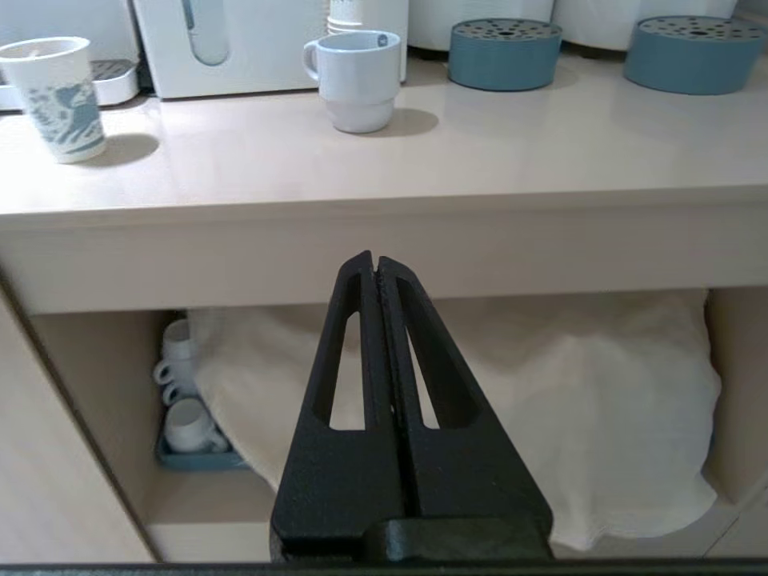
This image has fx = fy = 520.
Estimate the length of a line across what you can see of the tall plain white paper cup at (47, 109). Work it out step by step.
Physical size: about 10.7 cm
Edges: (36, 39), (56, 159)
Size in pixels = sqrt((56 - 36)^2 + (159 - 39)^2) = 122 px
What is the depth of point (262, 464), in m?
0.694
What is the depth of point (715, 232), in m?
0.410
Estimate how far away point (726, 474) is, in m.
0.707
